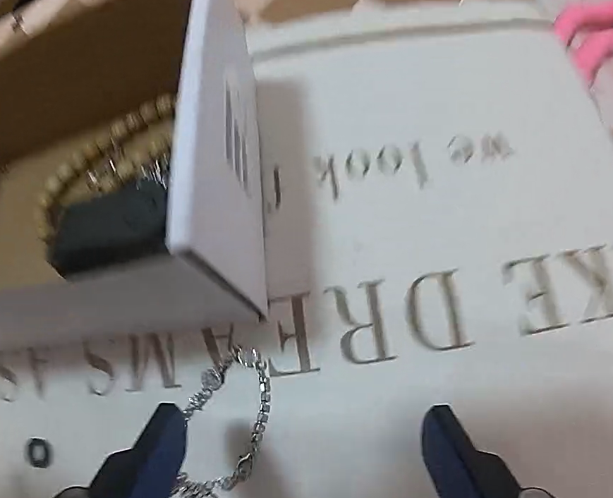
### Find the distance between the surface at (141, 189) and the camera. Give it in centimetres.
11.6 cm

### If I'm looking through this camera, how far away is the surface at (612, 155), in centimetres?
15.5 cm

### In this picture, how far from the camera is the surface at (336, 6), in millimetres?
209 mm

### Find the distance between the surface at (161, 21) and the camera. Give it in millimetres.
156 mm

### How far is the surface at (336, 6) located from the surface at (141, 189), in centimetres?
16.0 cm

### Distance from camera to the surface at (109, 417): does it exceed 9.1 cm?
yep

